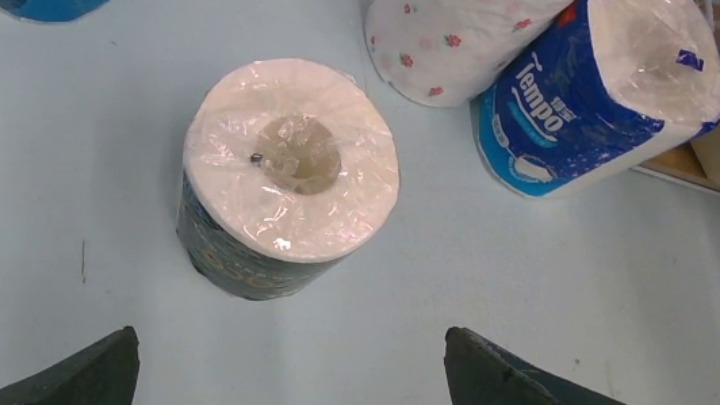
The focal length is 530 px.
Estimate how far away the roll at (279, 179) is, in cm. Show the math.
True size: about 9.4 cm
Endpoints: (214, 88), (337, 261)
Size in pixels = sqrt((337 - 214)^2 + (261 - 88)^2) = 212 px
Depth = focal length * true size / size in pixels = 530 * 9.4 / 212 = 23.5 cm
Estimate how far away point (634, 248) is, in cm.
40.9
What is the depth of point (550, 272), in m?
0.383
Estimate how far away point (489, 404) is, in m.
0.116
